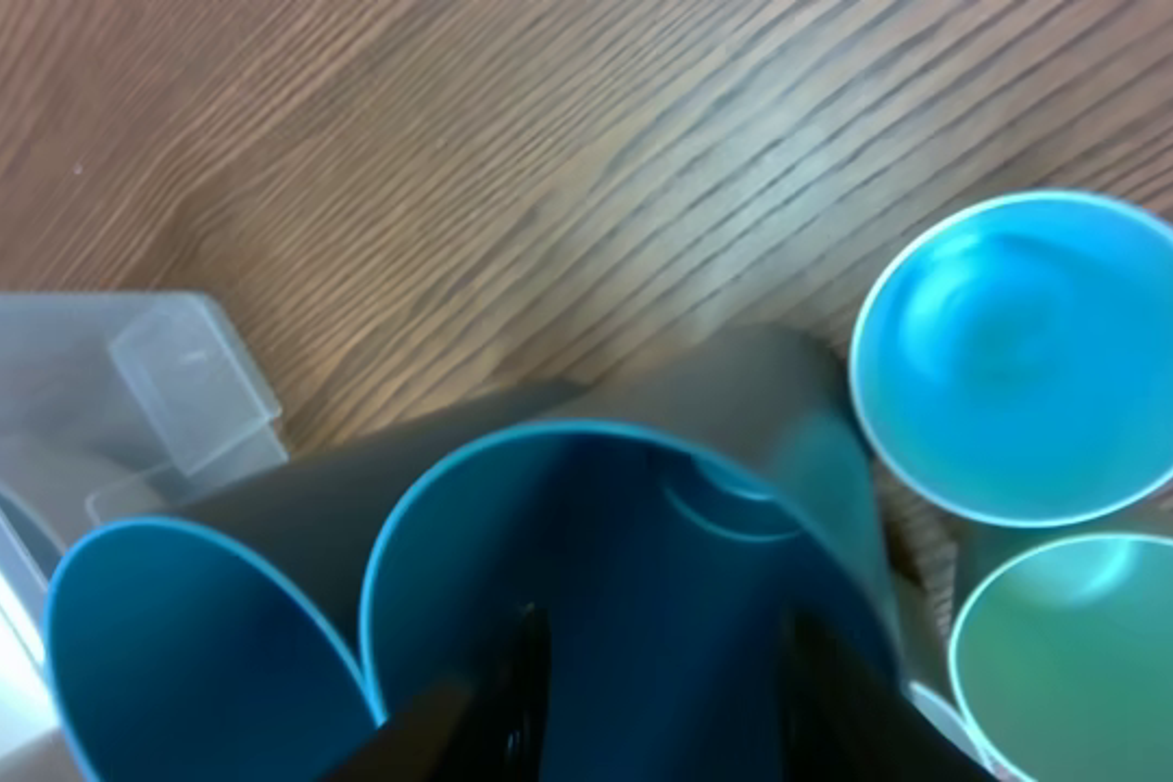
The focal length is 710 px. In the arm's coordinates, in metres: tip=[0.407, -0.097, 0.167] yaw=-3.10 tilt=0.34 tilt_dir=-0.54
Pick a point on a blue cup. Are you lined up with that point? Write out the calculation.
Blue cup: at (1043, 350)
Where the gripper would land: (786, 374)
Gap right in the image ~ 0.083 m
Gap up in the image ~ 0.015 m
Image right, in the arm's axes = (cos(yaw), sin(yaw)) = (cos(-3.10), sin(-3.10)) = (-0.999, -0.042)
Image up, in the arm's axes = (-sin(yaw), cos(yaw)) = (0.042, -0.999)
Move = gap right * image right + gap up * image up = 0.083 * (-0.999, -0.042) + 0.015 * (0.042, -0.999) = (-0.082, -0.018) m
New position = tip + move = (0.407, -0.097) + (-0.082, -0.018) = (0.325, -0.115) m
Distance to move = sqrt((-0.082)**2 + (-0.018)**2) = 0.084 m
Lined up (within 0.02 m)? 0.084 >= 0.02, so no
